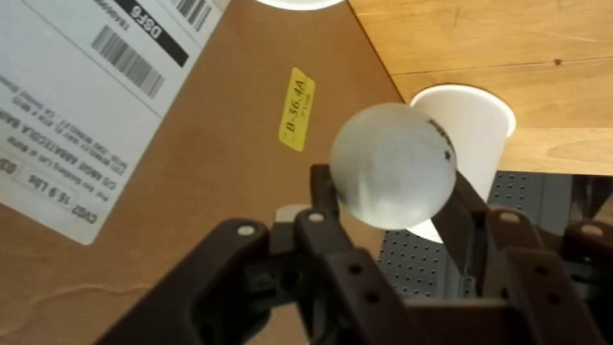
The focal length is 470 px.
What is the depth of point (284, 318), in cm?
28.3
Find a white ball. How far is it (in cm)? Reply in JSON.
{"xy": [393, 162], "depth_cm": 14.5}
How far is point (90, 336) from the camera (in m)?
0.179
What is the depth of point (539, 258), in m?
0.101
